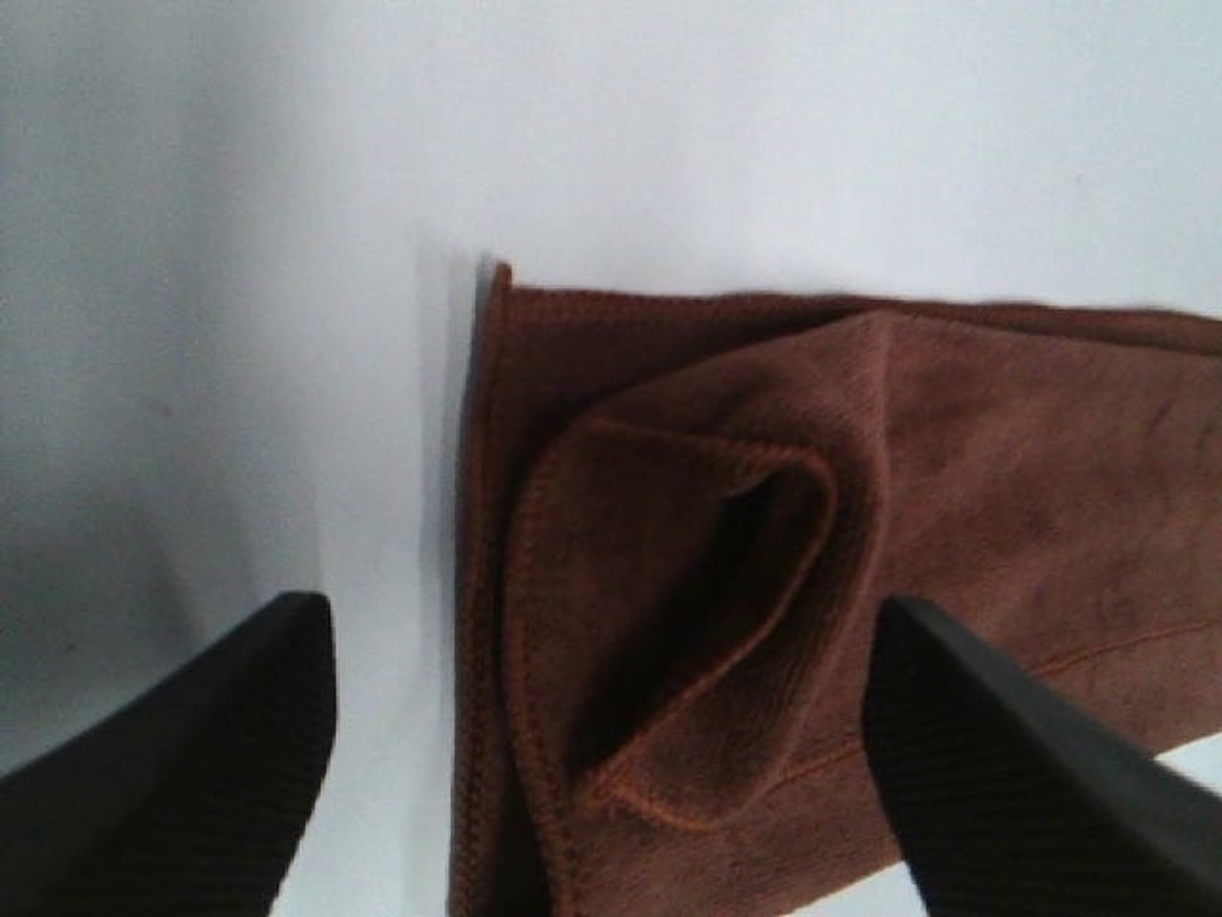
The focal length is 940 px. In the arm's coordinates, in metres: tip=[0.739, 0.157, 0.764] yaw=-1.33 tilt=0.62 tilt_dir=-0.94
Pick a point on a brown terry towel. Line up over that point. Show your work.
Brown terry towel: pixel (707, 478)
Going straight down, the gripper lands at: (479, 588)
Error right in the image ~ 0.041 m
Error up in the image ~ 0.015 m
Image right, in the arm's axes = (cos(yaw), sin(yaw)) = (cos(-1.33), sin(-1.33)) = (0.238, -0.971)
Image up, in the arm's axes = (-sin(yaw), cos(yaw)) = (0.971, 0.238)
Move = error right * image right + error up * image up = 0.041 * (0.238, -0.971) + 0.015 * (0.971, 0.238) = (0.024, -0.036) m
New position = tip + move = (0.739, 0.157) + (0.024, -0.036) = (0.763, 0.121) m
Distance to move = sqrt(0.024**2 + (-0.036)**2) = 0.043 m
Lined up to begin with (within 0.02 m)? 0.043 >= 0.02, so no
